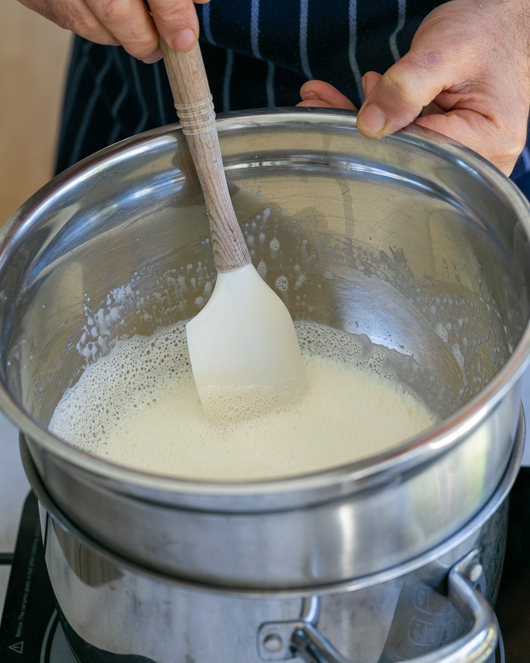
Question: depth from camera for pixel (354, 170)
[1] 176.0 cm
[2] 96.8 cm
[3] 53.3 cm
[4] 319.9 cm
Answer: [3]

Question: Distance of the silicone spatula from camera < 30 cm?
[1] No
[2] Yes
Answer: [1]

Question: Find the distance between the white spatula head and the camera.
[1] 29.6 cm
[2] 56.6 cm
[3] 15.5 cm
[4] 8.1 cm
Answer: [2]

